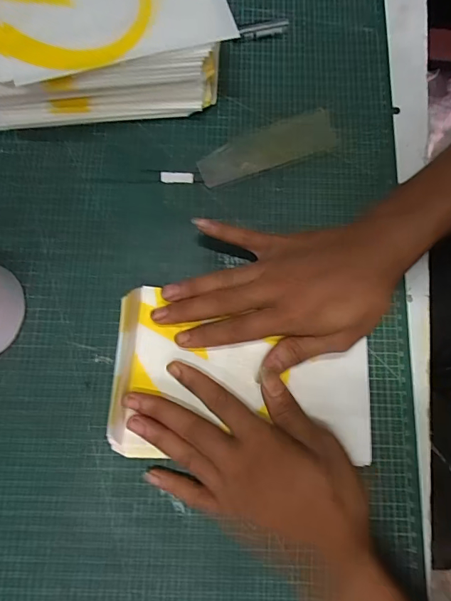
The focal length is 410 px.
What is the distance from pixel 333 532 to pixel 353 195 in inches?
10.05

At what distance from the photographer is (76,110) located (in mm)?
362

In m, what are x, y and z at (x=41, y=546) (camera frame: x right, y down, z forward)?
(-0.131, 0.176, 0.305)

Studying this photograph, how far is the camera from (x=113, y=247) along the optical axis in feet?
1.15

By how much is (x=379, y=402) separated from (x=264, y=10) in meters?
0.38

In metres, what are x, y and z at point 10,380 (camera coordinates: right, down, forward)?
(-0.168, 0.062, 0.332)

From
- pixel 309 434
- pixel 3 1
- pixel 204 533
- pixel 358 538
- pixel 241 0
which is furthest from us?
pixel 241 0

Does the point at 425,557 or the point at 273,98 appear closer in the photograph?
the point at 425,557

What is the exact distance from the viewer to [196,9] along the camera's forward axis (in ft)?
1.06

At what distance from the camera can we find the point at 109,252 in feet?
1.15

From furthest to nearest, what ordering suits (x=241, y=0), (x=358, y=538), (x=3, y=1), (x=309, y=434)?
1. (x=241, y=0)
2. (x=3, y=1)
3. (x=309, y=434)
4. (x=358, y=538)

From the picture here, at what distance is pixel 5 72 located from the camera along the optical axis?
0.32m

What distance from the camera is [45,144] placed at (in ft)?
1.22

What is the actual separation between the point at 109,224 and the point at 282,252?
150 millimetres

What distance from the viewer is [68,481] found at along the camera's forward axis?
0.31m

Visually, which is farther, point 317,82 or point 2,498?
point 317,82

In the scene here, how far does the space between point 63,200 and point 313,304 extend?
23.3 centimetres

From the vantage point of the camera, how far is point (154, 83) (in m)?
0.34

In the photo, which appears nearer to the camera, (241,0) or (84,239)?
(84,239)

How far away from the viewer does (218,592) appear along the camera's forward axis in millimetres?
295

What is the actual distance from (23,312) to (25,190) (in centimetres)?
10.8

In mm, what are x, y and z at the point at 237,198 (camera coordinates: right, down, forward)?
(12, -89, 355)

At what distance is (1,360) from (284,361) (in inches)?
8.81
